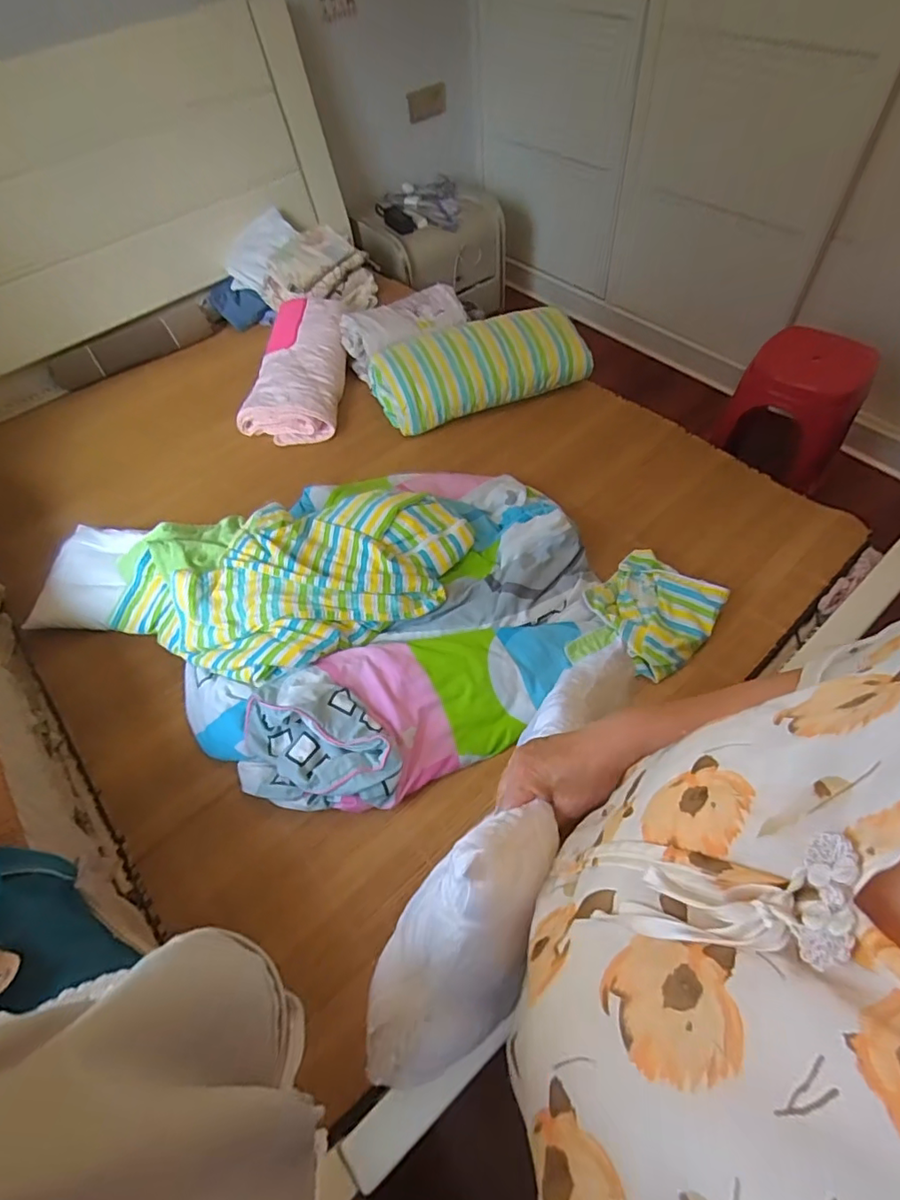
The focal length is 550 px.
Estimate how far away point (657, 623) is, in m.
1.022
